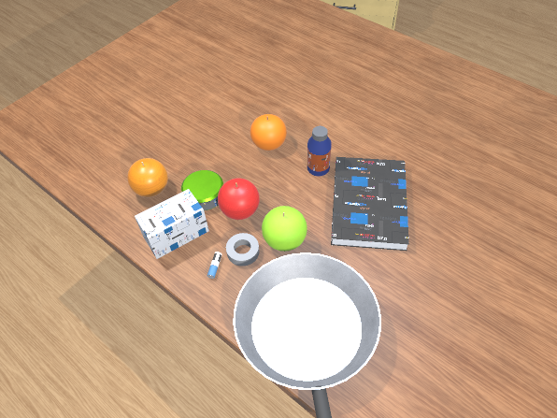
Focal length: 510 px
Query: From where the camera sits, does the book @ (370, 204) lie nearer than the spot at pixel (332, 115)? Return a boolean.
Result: True
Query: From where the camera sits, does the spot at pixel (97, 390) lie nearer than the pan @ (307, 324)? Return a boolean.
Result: False
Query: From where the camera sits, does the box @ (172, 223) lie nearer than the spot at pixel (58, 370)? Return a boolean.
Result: True
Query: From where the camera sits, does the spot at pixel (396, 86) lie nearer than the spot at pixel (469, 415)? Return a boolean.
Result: False
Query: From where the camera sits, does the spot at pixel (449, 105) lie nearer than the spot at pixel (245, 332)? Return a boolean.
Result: False
